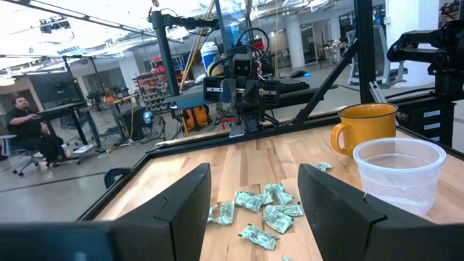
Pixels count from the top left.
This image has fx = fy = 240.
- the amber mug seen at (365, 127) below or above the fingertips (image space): above
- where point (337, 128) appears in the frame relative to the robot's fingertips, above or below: above
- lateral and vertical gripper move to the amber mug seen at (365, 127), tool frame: 0.203 m right, 0.067 m down
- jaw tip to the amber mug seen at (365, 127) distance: 0.340 m
